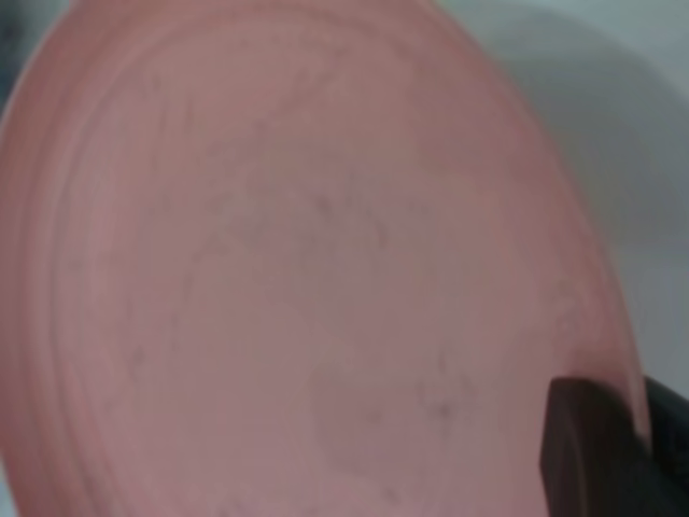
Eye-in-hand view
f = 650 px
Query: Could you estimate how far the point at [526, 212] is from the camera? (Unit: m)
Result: Maybe 0.130 metres.
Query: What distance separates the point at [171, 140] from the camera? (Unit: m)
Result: I'd say 0.176 metres.
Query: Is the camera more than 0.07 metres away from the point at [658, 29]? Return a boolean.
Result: true
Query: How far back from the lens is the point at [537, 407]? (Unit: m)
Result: That's 0.130 metres.
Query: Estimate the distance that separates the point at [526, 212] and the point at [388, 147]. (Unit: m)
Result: They're about 0.034 metres apart.
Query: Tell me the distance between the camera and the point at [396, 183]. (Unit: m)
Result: About 0.144 metres.
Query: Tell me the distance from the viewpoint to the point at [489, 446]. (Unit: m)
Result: Close to 0.137 metres.
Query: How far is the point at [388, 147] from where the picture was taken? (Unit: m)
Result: Estimated at 0.144 metres.
